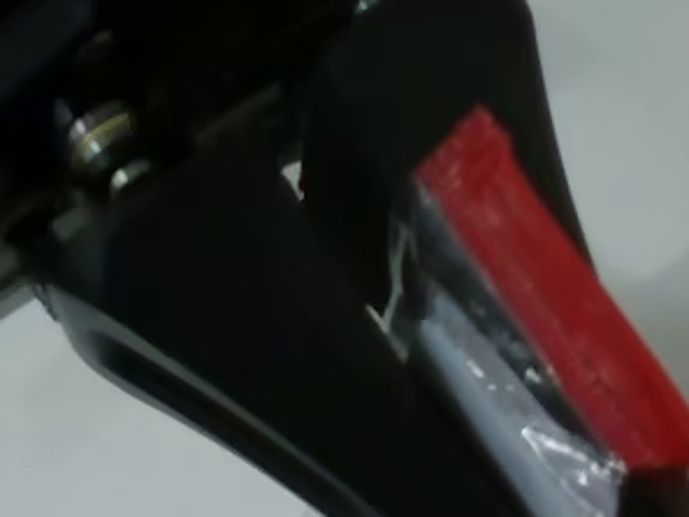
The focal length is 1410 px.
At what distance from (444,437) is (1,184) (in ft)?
0.148

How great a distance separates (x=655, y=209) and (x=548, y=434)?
164 mm

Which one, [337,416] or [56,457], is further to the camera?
[56,457]

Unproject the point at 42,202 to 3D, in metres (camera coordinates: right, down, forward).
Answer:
(-0.029, -0.005, 0.132)

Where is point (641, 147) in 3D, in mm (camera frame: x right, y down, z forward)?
(57, -22, 279)

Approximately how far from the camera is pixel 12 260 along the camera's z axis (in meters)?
0.136

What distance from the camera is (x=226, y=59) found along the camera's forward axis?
0.132m

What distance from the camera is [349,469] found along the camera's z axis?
11.4 centimetres

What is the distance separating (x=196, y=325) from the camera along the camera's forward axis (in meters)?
0.117

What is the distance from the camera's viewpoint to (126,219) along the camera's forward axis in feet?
0.394

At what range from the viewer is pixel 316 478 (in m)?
0.115

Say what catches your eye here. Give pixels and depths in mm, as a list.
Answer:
- red strip (539, 253): 116 mm

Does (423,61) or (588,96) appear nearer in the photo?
(423,61)

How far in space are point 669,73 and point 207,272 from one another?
0.187 m

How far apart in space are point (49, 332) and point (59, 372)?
0.011m

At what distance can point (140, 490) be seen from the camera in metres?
0.278

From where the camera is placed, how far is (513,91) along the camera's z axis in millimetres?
129
